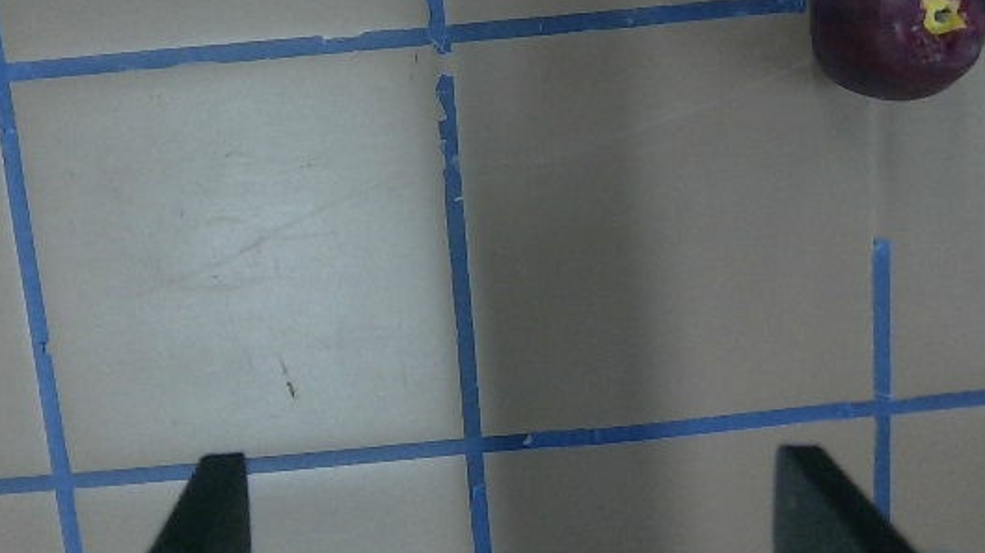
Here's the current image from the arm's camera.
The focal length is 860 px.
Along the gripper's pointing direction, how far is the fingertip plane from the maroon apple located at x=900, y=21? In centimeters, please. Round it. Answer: ~25 cm.
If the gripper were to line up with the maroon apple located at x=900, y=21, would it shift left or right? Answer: Right.
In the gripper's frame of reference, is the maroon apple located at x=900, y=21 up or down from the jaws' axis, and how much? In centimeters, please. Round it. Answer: Up: 9 cm.
